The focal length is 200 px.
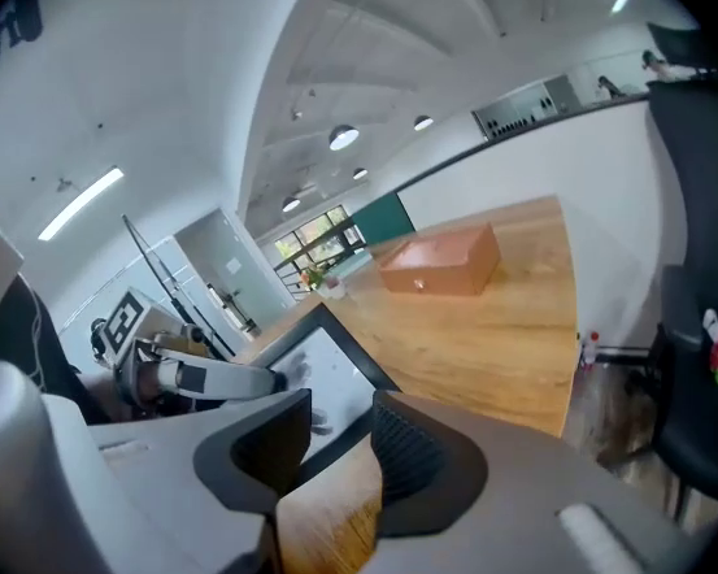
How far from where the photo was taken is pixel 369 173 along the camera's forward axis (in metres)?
6.291

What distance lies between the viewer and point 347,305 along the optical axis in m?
0.589

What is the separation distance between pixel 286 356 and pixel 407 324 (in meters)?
0.262

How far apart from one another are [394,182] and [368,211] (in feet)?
19.132

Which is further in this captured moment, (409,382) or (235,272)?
(235,272)

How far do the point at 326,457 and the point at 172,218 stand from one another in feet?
12.245

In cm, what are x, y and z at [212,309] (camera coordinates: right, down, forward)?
(-234.8, 34.5, 265.8)

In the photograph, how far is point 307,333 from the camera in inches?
6.40

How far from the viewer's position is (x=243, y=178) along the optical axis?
2072mm

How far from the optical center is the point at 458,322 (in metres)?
0.294

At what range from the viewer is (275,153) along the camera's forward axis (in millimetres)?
3496

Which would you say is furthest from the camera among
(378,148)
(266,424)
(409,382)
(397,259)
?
(378,148)

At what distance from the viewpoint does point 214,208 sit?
2.595 meters

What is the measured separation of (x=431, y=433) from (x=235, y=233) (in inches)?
140.86

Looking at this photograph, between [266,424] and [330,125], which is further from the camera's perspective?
[330,125]

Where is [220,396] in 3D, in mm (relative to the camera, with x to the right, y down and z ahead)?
(-101, 80, 111)

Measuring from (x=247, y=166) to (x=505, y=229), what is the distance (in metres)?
2.520

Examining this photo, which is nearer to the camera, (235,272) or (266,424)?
(266,424)

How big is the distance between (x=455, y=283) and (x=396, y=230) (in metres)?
0.722

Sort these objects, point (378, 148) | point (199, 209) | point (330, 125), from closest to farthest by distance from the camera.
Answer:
1. point (199, 209)
2. point (330, 125)
3. point (378, 148)

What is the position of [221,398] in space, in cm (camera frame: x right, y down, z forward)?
(-10.0, 8.1, 11.1)

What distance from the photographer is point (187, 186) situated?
7.506 ft

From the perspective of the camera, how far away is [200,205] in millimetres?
2455
